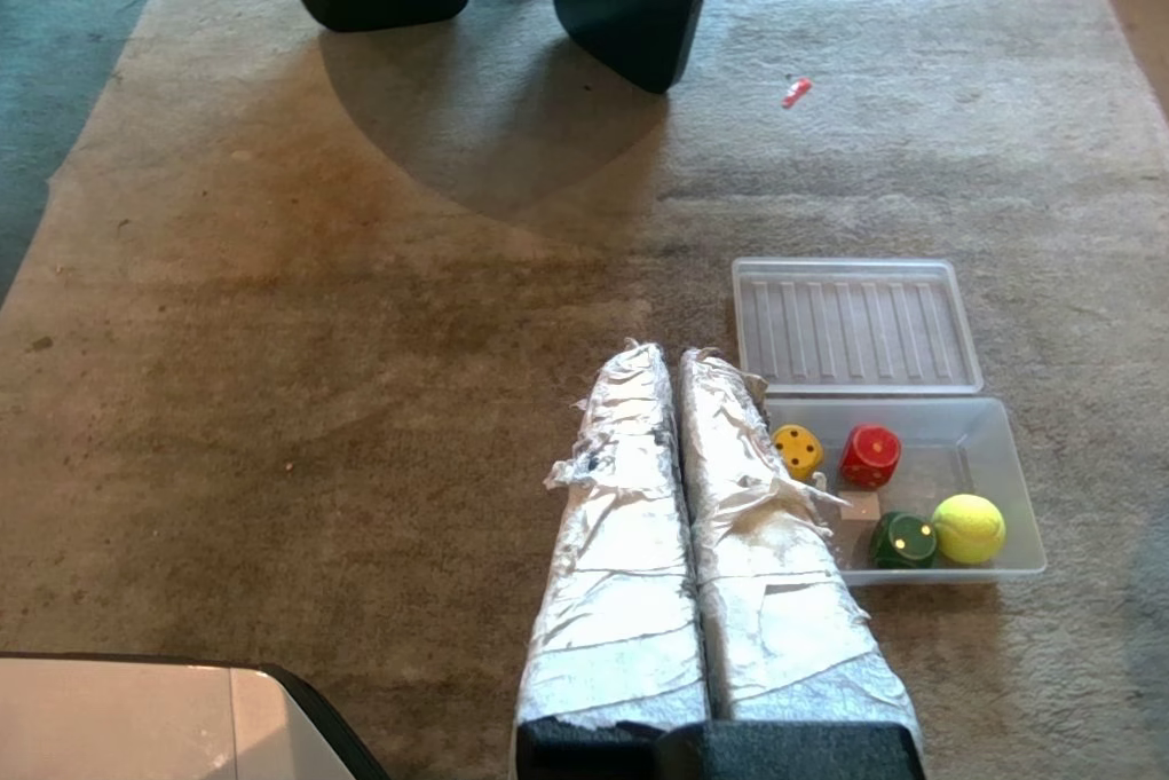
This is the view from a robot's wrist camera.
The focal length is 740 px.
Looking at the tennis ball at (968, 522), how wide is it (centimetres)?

6.3cm

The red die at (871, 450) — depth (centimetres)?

74.9cm

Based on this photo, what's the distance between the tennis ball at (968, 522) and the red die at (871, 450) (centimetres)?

11.2cm

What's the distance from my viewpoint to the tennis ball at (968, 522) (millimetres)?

711mm

